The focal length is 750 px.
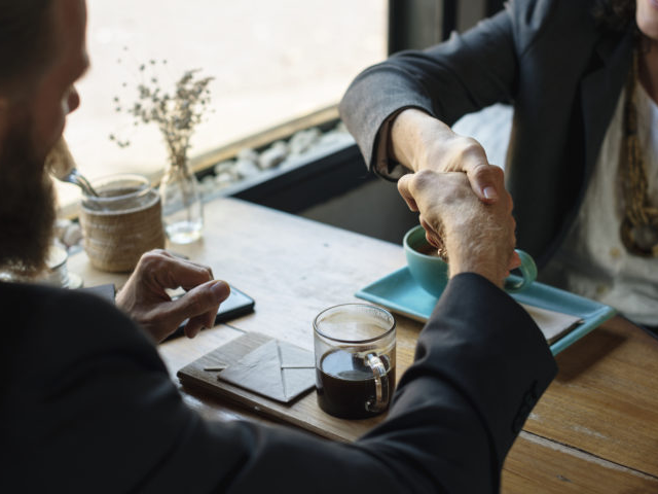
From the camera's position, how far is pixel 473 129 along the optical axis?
7.04ft

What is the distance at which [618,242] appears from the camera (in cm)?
171

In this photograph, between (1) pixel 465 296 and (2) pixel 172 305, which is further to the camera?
(2) pixel 172 305

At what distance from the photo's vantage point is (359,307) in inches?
40.8

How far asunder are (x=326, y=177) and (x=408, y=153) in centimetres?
110

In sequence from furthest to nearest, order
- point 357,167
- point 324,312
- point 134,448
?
point 357,167
point 324,312
point 134,448

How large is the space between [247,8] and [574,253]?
1.33 metres

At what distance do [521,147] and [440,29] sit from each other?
3.76 ft

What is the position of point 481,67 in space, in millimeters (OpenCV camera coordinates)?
(346, -407, 1706)

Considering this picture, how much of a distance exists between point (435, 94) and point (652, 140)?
1.61ft

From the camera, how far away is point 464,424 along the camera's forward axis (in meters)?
0.71

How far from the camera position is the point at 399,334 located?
1.20 meters

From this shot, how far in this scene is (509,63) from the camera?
5.72 ft

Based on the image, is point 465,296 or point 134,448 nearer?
point 134,448

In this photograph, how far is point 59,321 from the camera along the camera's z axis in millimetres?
576

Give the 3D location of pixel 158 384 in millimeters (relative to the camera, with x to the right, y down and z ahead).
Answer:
(-142, 115, 619)

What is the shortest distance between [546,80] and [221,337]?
0.96 meters

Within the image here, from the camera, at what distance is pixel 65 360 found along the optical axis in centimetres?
56

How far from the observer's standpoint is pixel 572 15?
1688mm

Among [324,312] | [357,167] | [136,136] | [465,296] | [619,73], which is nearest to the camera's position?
[465,296]

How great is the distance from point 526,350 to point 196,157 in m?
1.72

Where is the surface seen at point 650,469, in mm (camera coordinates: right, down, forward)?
(379, 263, 896)
